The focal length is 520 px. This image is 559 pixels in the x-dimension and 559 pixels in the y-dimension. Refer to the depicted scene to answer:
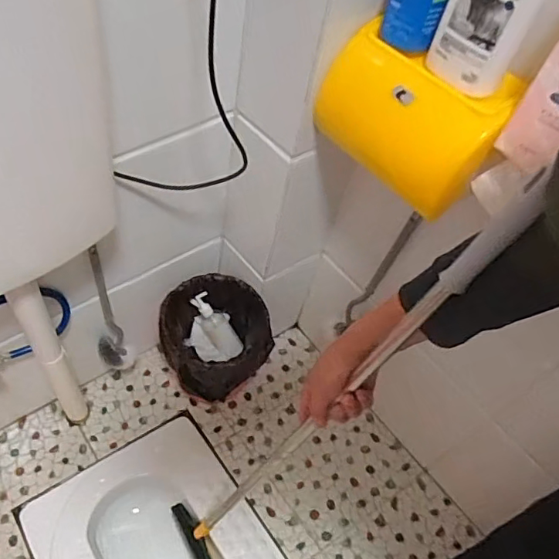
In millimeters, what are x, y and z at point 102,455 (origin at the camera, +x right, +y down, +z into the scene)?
(-400, 393, 1057)

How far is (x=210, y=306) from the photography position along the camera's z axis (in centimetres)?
114.1

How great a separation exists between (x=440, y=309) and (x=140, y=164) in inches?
21.10

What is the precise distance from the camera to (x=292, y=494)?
1.090 meters

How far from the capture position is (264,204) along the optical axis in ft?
3.544

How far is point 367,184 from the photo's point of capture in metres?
1.068

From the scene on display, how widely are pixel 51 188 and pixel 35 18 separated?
21.0cm

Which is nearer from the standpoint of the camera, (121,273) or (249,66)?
(249,66)

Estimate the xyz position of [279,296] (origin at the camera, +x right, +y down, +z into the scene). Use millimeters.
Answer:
(-17, 45, 1178)

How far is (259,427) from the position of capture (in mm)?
1161

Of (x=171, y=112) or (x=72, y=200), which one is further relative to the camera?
(x=171, y=112)

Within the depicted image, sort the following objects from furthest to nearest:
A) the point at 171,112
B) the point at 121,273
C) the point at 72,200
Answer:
1. the point at 121,273
2. the point at 171,112
3. the point at 72,200

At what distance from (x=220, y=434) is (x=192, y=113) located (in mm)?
681

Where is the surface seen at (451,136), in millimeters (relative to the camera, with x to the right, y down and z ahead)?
(187, -161, 668)

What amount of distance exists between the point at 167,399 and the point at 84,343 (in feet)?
0.771

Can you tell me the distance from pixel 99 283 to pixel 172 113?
0.337 m

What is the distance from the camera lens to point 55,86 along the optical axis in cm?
56.6

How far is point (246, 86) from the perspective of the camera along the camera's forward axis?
0.895m

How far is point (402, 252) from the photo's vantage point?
93.9 cm

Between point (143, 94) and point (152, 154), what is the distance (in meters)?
0.092

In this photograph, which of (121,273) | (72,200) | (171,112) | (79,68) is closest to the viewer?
(79,68)

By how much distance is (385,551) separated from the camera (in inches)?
41.24
